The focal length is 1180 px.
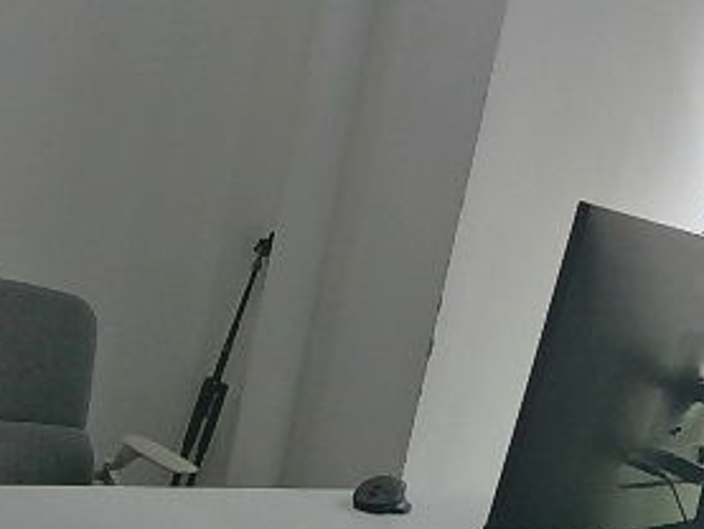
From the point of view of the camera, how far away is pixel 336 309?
2688 millimetres

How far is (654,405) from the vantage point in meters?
1.196

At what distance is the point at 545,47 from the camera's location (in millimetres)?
2519

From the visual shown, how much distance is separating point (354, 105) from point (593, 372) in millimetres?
1678

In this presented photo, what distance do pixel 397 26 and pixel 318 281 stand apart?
1.914ft

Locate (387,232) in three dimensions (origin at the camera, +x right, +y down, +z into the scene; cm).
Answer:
(7.8, -6.8, 259.3)

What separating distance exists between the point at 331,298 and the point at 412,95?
1.596 ft

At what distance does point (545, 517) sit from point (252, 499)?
523 millimetres

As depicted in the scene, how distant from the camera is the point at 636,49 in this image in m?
2.695

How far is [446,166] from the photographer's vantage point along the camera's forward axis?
249.2 centimetres

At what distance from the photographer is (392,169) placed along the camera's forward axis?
8.545 feet

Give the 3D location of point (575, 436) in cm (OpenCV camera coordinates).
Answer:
(21.2, 16.2, 110.2)

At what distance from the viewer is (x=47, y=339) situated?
218.3cm

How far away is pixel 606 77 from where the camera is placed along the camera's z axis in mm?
2654

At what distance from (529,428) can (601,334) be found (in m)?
0.118

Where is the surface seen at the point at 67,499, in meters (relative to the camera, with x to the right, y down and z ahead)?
(-0.331, 0.273, 1.371)

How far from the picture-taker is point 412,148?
8.422ft

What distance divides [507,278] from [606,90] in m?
0.478
